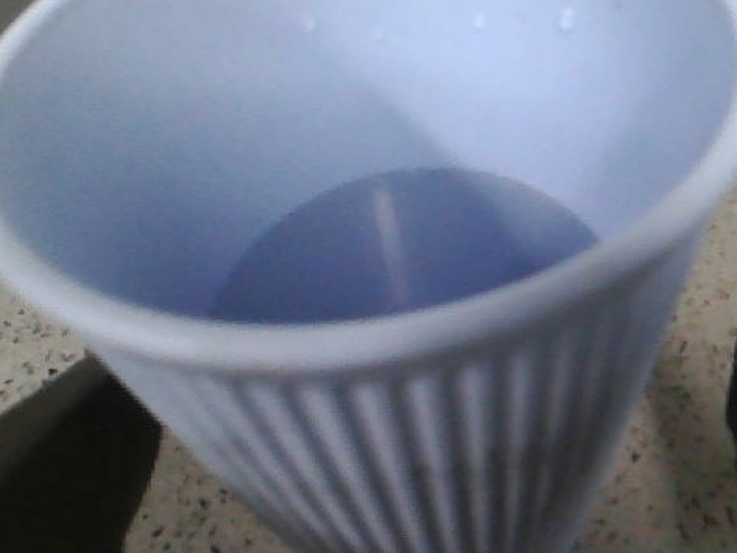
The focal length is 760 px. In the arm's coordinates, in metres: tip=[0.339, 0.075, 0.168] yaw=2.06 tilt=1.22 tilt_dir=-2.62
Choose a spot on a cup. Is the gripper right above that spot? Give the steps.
Cup: pixel (299, 39)
Where the gripper would land: (484, 524)
Offset right in the image ~ -0.018 m
Offset up in the image ~ 0.031 m
Image right, in the arm's axes = (cos(yaw), sin(yaw)) = (cos(2.06), sin(2.06)) = (-0.470, 0.883)
Image up, in the arm's axes = (-sin(yaw), cos(yaw)) = (-0.883, -0.470)
Move = offset right * image right + offset up * image up = -0.018 * (-0.470, 0.883) + 0.031 * (-0.883, -0.470) = (-0.019, -0.030) m
Goal = tip + move = (0.339, 0.075) + (-0.019, -0.030) = (0.320, 0.045) m
Length of the move = sqrt((-0.019)**2 + (-0.030)**2) = 0.036 m
Lined up (within 0.02 m)? 0.036 >= 0.02, so no
